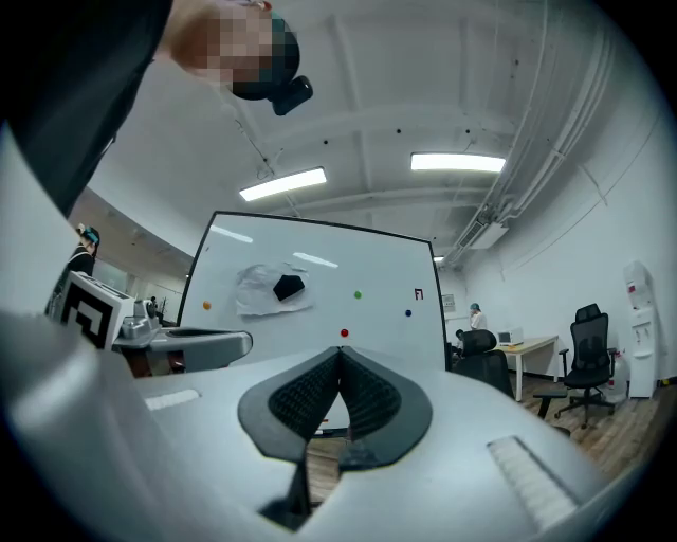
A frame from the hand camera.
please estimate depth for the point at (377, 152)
Close to 82.0 inches.
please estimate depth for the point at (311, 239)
Close to 28.4 inches.
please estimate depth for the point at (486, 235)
Close to 99.8 inches.
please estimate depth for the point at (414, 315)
Close to 27.1 inches.
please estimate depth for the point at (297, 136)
Close to 74.7 inches.
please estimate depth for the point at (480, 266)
Close to 136.3 inches.
